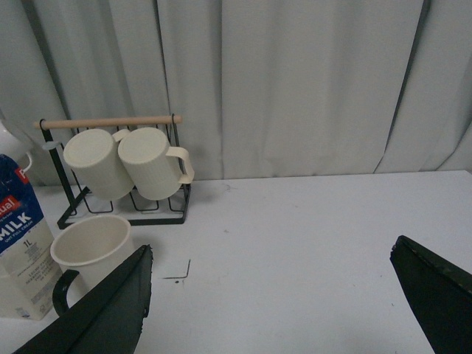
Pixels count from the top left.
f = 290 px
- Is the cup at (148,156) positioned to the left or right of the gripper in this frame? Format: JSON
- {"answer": "left"}
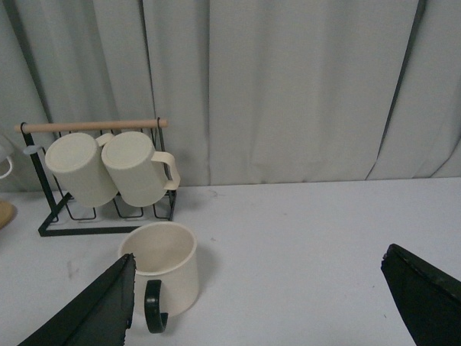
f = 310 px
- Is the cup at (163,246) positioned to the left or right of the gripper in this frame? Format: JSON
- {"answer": "left"}
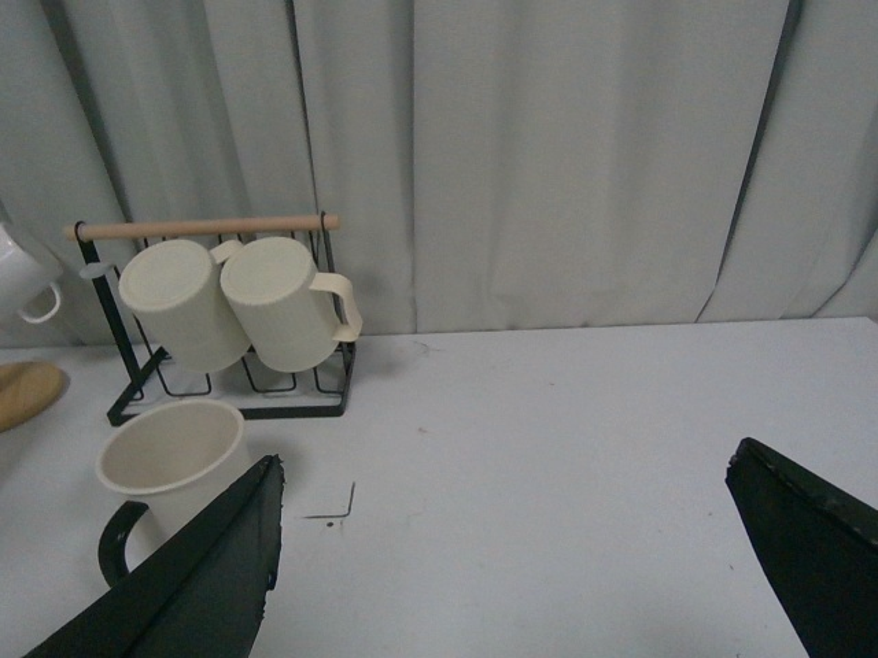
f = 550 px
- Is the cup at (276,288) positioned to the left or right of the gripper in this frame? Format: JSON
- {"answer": "left"}
